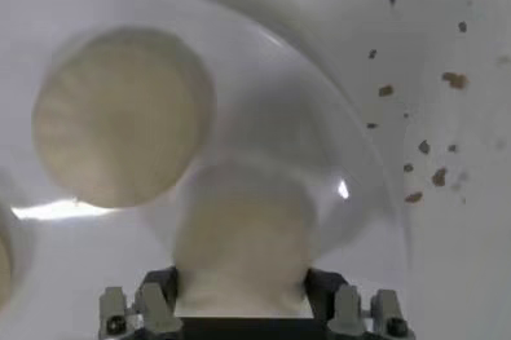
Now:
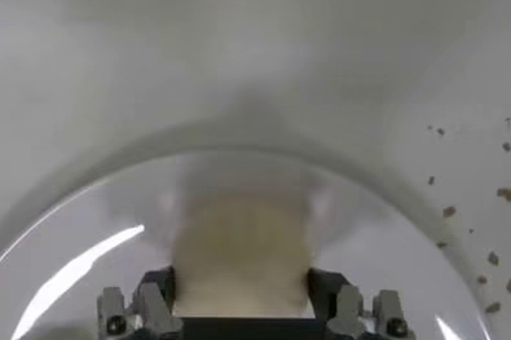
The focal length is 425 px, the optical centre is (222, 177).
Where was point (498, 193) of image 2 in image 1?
[443, 77]
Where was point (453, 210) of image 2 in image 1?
[390, 89]
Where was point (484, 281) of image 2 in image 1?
[410, 169]
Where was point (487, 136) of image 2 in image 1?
[442, 11]
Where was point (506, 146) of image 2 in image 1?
[461, 26]
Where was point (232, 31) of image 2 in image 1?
out of view
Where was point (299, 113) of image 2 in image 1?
out of view
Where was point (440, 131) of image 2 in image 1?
out of view
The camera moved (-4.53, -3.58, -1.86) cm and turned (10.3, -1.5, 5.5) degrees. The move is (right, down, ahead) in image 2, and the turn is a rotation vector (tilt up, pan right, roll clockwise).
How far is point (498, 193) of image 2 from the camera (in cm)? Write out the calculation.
Match in image 1: (443, 77)
Lens distortion: small
Corrected for the turn = (443, 77) rotated by (-10.3, 1.5, -5.5) degrees = (444, 134)
Disparity in y = 134 - 193 = -59 px
Pixels from centre = 134 - 177 = -43 px
Depth = (focal length * move down - pixels from centre * move ahead) / disparity = (425 * (-3.58) - (-43) * (-1.86)) / (-59) = (-1521.5 - 79.98) / (-59) = -1601.48 / (-59) = 27.1 cm
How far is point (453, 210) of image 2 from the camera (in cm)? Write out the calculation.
Match in image 1: (390, 89)
Lens distortion: small
Corrected for the turn = (390, 89) rotated by (-10.3, 1.5, -5.5) degrees = (393, 150)
Disparity in x = 393 - 453 = -60 px
Pixels from centre = 393 - 222 = 171 px
Depth = (focal length * move right - pixels from centre * move ahead) / disparity = (425 * (-4.53) - 171 * (-1.86)) / (-60) = (-1925.25 - (-318.06)) / (-60) = -1607.19 / (-60) = 26.8 cm
